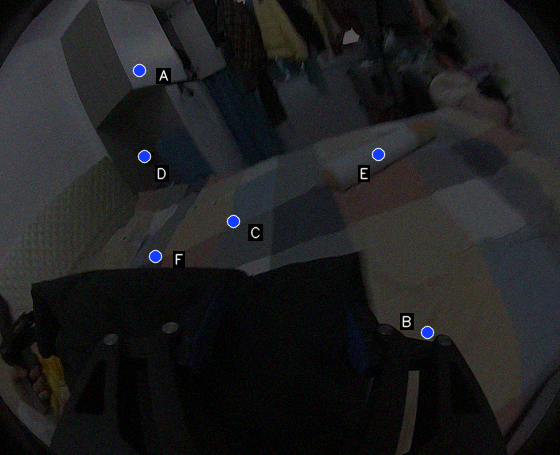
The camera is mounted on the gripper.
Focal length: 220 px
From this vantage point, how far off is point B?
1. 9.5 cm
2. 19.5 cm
2
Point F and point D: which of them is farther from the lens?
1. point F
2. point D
2
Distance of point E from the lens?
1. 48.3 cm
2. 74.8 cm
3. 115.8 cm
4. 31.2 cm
1
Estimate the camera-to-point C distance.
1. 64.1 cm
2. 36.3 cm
1
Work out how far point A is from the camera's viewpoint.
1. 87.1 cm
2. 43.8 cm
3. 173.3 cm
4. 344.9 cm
1
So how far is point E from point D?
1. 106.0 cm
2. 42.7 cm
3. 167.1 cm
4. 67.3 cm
3
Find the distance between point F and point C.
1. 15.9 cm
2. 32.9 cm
2
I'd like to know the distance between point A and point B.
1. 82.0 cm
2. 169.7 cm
2
